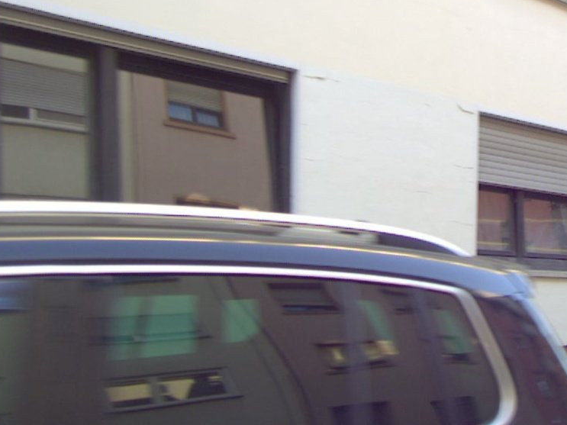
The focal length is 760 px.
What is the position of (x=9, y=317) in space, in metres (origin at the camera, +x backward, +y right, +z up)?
(-1.42, -0.46, -0.18)

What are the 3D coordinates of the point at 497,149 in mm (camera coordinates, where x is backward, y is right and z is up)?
(-7152, 2056, 602)

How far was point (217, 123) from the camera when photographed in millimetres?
9744

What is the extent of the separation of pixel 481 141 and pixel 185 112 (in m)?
3.69

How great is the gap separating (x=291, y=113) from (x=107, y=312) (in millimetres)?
4738

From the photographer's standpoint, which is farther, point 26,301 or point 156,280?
point 156,280

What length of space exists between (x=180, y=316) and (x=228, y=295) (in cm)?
11

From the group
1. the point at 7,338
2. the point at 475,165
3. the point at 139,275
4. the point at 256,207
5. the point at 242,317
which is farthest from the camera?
the point at 475,165

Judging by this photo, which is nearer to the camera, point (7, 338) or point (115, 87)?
point (7, 338)

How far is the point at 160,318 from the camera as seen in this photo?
1.52 meters

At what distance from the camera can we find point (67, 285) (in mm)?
1306

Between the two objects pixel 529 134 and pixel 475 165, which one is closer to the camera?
pixel 475 165

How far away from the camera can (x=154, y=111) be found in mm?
9322

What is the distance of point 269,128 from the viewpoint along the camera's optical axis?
6155 mm

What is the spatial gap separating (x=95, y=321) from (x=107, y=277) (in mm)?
108

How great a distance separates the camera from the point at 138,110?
9300 mm

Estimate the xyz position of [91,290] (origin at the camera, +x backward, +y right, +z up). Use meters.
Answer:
(-1.45, -0.34, -0.14)

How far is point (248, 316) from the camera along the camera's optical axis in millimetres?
1618

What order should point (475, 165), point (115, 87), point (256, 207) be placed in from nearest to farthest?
1. point (256, 207)
2. point (115, 87)
3. point (475, 165)

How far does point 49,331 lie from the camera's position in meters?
1.37

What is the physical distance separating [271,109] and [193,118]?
11.7 feet

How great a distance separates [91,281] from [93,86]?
4.08 meters

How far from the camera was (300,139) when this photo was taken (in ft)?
19.7
